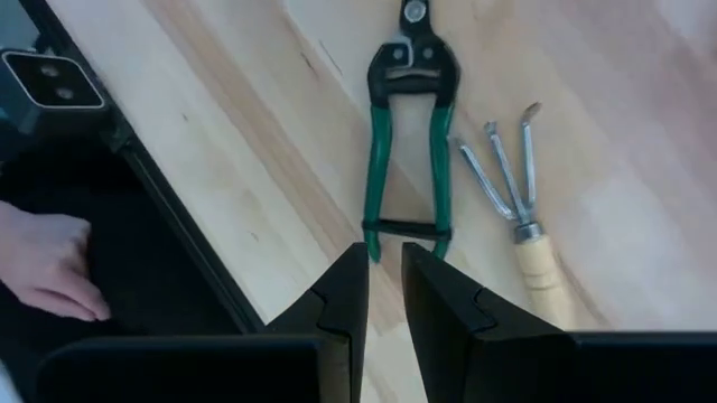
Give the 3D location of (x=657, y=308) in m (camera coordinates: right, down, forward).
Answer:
(0.144, 0.052, 0.172)

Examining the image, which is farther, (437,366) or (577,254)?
(577,254)

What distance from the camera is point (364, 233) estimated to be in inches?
8.03

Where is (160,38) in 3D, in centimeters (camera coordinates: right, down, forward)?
(-12.9, -10.6, 23.8)

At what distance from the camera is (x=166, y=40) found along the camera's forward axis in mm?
236

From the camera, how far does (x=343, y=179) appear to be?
214mm

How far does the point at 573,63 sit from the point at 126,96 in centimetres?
27.8

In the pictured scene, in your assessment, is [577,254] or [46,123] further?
[46,123]

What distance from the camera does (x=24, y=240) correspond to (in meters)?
0.304

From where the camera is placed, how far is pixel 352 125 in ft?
0.677

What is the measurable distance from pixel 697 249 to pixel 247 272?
0.246 meters

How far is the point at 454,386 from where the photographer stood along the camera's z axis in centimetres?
7.1

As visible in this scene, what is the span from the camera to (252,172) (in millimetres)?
233

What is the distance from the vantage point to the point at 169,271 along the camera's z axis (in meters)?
0.270

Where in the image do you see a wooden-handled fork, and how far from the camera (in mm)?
[518, 196], 183 mm

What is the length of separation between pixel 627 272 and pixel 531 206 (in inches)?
2.14

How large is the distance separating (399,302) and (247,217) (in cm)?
11.2

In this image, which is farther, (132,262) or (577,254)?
(132,262)
